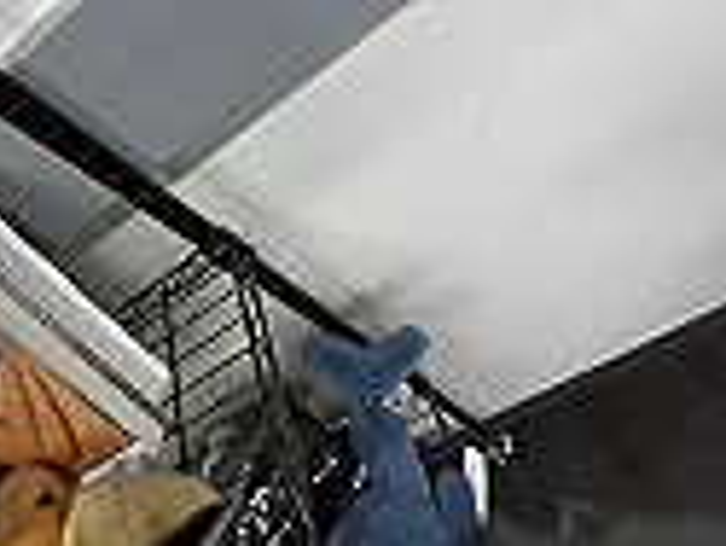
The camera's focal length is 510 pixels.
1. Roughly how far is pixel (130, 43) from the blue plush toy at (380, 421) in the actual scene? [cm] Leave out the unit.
44.3
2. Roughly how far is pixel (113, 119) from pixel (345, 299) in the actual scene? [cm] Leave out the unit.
39.4
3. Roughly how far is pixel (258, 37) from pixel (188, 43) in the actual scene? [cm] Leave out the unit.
5.0
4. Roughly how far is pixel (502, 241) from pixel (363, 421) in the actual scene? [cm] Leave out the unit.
31.4
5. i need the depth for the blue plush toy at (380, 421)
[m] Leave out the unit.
0.577
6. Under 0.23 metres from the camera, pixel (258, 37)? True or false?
False
